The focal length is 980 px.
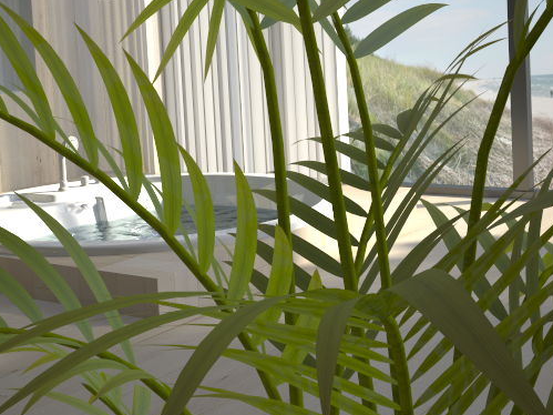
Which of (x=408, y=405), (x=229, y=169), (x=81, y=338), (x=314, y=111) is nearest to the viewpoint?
(x=408, y=405)

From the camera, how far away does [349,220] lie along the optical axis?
3.73m

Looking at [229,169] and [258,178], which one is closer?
[258,178]

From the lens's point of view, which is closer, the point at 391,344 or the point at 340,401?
the point at 391,344

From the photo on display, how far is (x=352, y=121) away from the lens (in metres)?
14.3

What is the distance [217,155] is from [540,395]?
10.7ft

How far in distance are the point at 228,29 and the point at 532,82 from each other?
9.89 m

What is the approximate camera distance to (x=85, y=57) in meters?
5.02

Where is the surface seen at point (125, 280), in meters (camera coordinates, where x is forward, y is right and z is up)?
(2.92, -0.45, -0.21)

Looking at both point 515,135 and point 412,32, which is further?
point 412,32

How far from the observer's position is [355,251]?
11.9 ft

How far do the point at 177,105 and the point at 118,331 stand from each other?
515 centimetres

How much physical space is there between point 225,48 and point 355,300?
497 cm

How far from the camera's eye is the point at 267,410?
0.56 meters

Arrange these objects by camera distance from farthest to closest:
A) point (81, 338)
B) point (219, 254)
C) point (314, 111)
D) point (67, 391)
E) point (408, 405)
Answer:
point (314, 111) → point (219, 254) → point (81, 338) → point (67, 391) → point (408, 405)

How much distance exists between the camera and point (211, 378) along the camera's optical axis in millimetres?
2383

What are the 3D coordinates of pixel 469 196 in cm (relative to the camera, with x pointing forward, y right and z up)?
(461, 89, 5)

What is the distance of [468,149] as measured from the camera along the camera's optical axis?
14.4 m

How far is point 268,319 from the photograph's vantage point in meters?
0.59

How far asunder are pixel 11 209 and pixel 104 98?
120 centimetres

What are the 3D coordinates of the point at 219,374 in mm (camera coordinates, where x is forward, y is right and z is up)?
(2410, -138, -398)

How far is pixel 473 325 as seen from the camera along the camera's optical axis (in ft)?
0.72

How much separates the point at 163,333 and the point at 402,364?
235 centimetres
